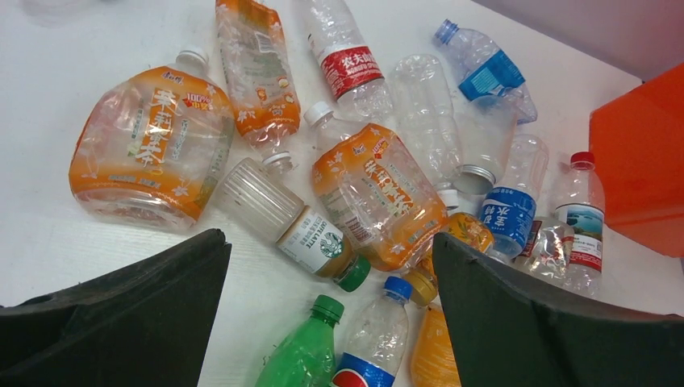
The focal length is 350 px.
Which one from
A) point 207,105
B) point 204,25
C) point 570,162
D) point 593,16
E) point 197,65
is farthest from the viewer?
point 593,16

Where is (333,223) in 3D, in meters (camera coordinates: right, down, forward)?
(-0.007, 0.029, 0.396)

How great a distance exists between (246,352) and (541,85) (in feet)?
2.089

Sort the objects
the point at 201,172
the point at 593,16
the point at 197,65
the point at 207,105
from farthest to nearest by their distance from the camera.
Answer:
the point at 593,16 → the point at 197,65 → the point at 207,105 → the point at 201,172

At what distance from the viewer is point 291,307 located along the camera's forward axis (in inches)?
14.31

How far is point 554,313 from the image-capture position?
6.6 cm

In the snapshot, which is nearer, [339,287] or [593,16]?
[339,287]

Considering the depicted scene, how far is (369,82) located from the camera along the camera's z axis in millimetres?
414

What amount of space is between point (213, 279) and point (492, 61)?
0.544 m

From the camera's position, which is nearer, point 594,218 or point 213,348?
point 213,348

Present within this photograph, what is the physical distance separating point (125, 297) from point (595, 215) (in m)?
0.578

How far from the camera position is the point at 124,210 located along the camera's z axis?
0.977ft

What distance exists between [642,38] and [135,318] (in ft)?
3.028

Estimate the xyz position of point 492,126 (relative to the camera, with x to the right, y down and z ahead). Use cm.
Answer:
(20.9, -9.8, 47.6)

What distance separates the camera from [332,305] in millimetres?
341

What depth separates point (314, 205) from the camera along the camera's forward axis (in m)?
0.401

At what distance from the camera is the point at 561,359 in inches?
2.43

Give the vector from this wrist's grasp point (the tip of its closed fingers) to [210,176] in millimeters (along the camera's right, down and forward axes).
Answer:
(-112, -36, 165)

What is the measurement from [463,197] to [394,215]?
0.562ft

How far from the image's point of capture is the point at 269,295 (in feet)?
1.177

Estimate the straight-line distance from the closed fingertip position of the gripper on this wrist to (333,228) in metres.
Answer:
0.204

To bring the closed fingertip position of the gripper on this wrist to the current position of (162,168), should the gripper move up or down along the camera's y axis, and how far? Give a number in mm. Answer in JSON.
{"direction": "up", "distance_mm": 43}

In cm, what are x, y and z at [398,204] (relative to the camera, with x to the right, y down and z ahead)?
(6.1, 0.7, 36.4)

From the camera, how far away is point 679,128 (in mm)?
493

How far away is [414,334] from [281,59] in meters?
0.353

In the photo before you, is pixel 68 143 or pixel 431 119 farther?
pixel 431 119

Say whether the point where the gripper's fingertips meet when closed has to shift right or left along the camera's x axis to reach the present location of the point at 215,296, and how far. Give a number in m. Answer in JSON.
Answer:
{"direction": "left", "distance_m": 0.043}
